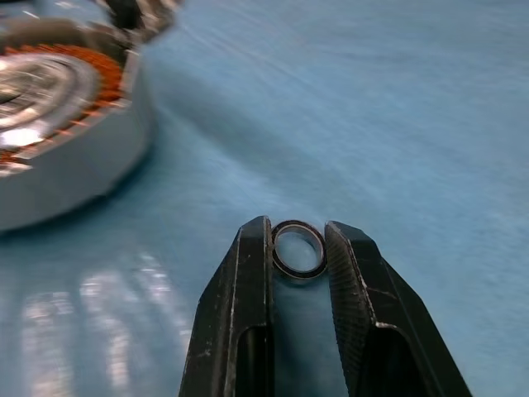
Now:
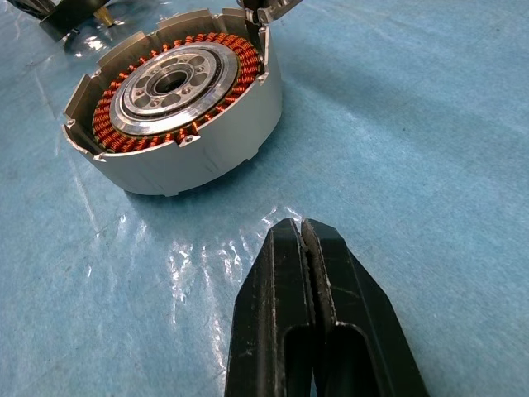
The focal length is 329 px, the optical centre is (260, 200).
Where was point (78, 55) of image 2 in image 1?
out of view
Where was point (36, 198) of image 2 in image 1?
out of view
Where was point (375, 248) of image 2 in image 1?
hidden
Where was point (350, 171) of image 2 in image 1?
[216, 218]
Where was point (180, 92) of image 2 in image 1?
[18, 108]
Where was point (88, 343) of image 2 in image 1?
out of view
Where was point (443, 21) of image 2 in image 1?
[319, 76]
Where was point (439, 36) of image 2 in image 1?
[314, 90]
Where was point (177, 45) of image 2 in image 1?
[30, 51]
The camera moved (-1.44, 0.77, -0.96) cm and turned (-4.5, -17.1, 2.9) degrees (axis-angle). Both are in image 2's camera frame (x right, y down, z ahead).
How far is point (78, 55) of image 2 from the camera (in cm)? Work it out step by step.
Match in image 1: out of view, so can't triangulate
Depth by eye ~ 24.3 cm
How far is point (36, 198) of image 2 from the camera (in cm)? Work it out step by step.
Match in image 1: out of view, so can't triangulate
Depth by eye ~ 16.0 cm
